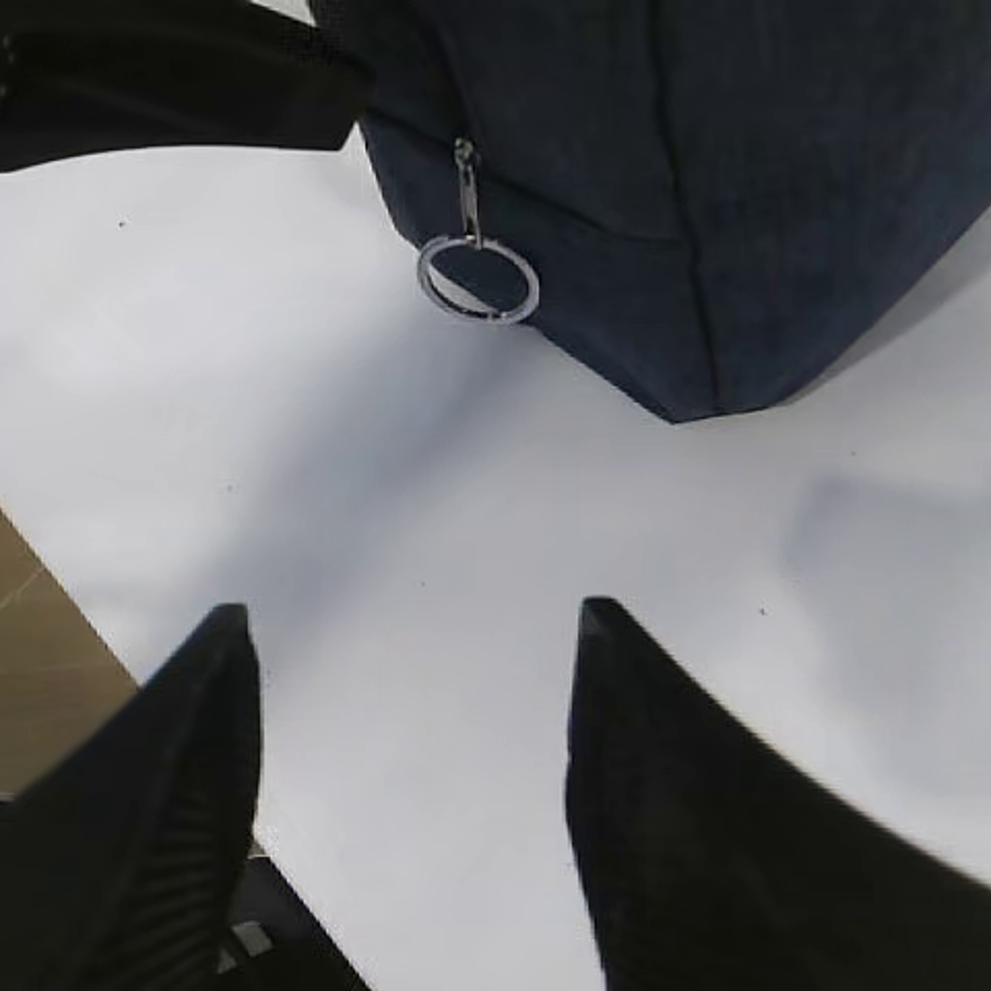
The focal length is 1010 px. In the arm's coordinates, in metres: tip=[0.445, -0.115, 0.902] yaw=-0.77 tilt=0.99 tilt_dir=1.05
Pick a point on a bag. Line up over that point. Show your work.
Bag: pixel (725, 180)
Spot straight below the gripper: (613, 847)
Offset right in the picture ≈ 0.050 m
Offset up in the picture ≈ 0.090 m
Picture right, in the arm's axes = (cos(yaw), sin(yaw)) = (cos(-0.77), sin(-0.77)) = (0.718, -0.696)
Picture up, in the arm's axes = (-sin(yaw), cos(yaw)) = (0.696, 0.718)
Move = offset right * picture right + offset up * picture up = 0.050 * (0.718, -0.696) + 0.090 * (0.696, 0.718) = (0.099, 0.030) m
Target = tip + move = (0.445, -0.115) + (0.099, 0.030) = (0.544, -0.085) m
Length of the move = sqrt(0.099^2 + 0.030^2) = 0.103 m
Lined up already (within 0.02 m)? 0.103 >= 0.02, so no
